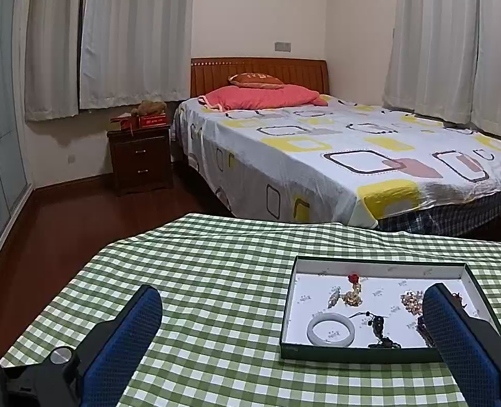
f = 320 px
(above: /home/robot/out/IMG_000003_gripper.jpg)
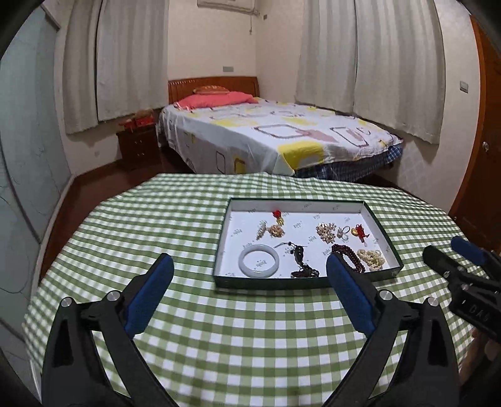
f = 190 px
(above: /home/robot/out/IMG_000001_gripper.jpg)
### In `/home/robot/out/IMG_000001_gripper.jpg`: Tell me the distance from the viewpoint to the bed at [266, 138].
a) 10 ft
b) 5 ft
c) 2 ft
c

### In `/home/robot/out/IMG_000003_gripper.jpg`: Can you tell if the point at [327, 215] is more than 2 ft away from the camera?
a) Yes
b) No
a

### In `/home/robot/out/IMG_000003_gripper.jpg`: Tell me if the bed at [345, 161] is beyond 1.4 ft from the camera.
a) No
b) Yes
b

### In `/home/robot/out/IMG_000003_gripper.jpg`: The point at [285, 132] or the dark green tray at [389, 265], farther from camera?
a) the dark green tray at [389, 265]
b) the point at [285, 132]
b

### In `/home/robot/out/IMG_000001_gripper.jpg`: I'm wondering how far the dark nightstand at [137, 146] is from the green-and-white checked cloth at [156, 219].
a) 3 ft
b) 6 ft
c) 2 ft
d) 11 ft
b

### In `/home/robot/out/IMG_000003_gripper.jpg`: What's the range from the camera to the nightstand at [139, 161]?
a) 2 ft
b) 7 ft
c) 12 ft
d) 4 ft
b

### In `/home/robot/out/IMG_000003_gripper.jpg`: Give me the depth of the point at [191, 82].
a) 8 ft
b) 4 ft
a

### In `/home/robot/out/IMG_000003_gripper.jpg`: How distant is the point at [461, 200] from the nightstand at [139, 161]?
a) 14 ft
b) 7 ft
b

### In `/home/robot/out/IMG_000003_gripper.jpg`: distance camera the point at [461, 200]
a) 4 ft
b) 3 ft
b

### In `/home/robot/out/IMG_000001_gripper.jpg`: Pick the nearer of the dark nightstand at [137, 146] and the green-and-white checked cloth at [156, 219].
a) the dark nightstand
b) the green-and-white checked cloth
b

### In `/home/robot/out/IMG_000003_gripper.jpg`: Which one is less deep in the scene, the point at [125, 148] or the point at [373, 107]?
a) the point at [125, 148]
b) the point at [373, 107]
a

